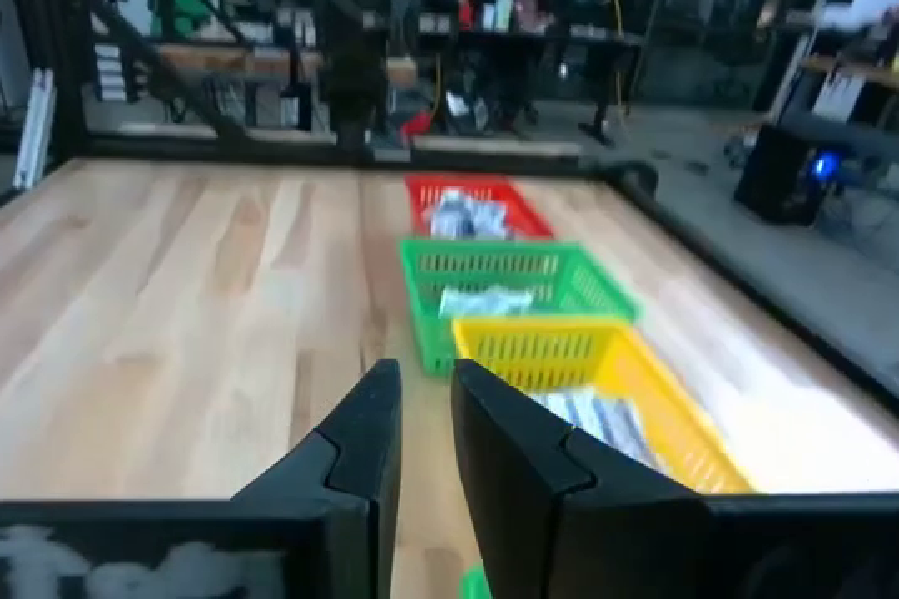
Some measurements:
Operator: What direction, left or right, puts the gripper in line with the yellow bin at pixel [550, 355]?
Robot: right
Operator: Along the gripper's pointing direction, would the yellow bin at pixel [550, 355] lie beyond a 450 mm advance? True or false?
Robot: false
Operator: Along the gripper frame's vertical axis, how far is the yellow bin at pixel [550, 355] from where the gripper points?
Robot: down 100 mm
